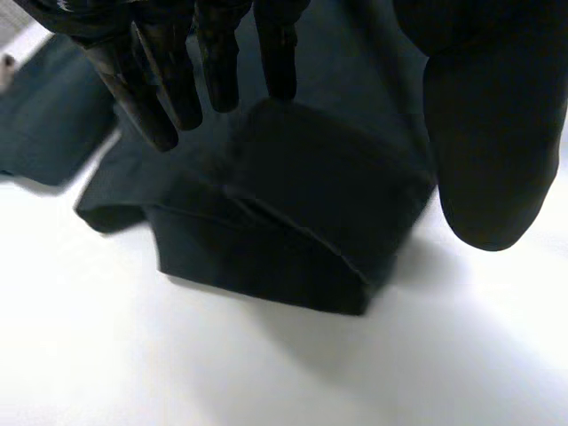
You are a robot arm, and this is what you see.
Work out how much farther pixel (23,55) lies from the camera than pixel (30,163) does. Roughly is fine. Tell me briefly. Close to 7 inches.
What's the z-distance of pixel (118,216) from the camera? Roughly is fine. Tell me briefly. Depth: 12 inches.
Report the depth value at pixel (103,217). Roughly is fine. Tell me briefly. About 12 inches.
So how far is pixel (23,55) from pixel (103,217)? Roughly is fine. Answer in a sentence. I'd say 16 inches.
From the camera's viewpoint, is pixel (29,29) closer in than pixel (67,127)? no
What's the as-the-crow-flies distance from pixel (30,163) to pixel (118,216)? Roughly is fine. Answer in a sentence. The distance is about 5 inches.
